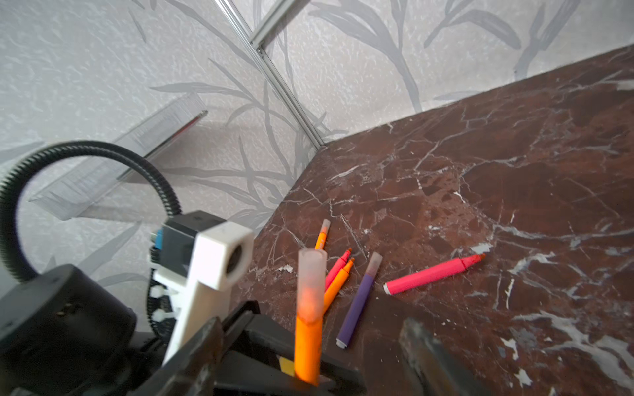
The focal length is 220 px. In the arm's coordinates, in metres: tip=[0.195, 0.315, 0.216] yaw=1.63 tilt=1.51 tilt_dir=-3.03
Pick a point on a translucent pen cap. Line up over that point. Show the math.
Translucent pen cap: at (311, 261)
Where the gripper would land: below the picture
Gap right in the picture: about 0.006 m
Gap up in the picture: about 0.031 m
Picture right, in the arm's axes = (cos(yaw), sin(yaw)) = (cos(1.63), sin(1.63)) = (-0.059, 0.998)
Picture up, in the arm's axes = (-sin(yaw), cos(yaw)) = (-0.998, -0.059)
Move = gap right * picture right + gap up * picture up = 0.006 * (-0.059, 0.998) + 0.031 * (-0.998, -0.059) = (-0.031, 0.004) m
Target = tip + move = (0.195, 0.315) + (-0.031, 0.004) = (0.164, 0.319) m
Distance to move = sqrt((-0.031)^2 + 0.004^2) = 0.031 m
Lined up before moving (within 0.02 m)? 0.031 >= 0.02, so no
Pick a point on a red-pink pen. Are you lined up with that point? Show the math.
Red-pink pen: at (452, 267)
Where the gripper would land: below the picture
Gap right in the picture: about 0.073 m
Gap up in the picture: about 0.133 m
Picture right, in the arm's axes = (cos(yaw), sin(yaw)) = (cos(1.63), sin(1.63)) = (-0.059, 0.998)
Picture up, in the arm's axes = (-sin(yaw), cos(yaw)) = (-0.998, -0.059)
Move = gap right * picture right + gap up * picture up = 0.073 * (-0.059, 0.998) + 0.133 * (-0.998, -0.059) = (-0.137, 0.065) m
Target = tip + move = (0.195, 0.315) + (-0.137, 0.065) = (0.058, 0.380) m
Distance to move = sqrt((-0.137)^2 + 0.065^2) = 0.152 m
Lined up (within 0.02 m)? 0.152 >= 0.02, so no
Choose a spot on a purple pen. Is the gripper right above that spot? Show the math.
Purple pen: at (355, 310)
Where the gripper would land: below the picture
Gap right in the picture: about -0.059 m
Gap up in the picture: about 0.133 m
Picture right, in the arm's axes = (cos(yaw), sin(yaw)) = (cos(1.63), sin(1.63)) = (-0.059, 0.998)
Picture up, in the arm's axes = (-sin(yaw), cos(yaw)) = (-0.998, -0.059)
Move = gap right * picture right + gap up * picture up = -0.059 * (-0.059, 0.998) + 0.133 * (-0.998, -0.059) = (-0.129, -0.067) m
Target = tip + move = (0.195, 0.315) + (-0.129, -0.067) = (0.066, 0.248) m
Distance to move = sqrt((-0.129)^2 + (-0.067)^2) = 0.145 m
Lined up (within 0.02 m)? 0.145 >= 0.02, so no
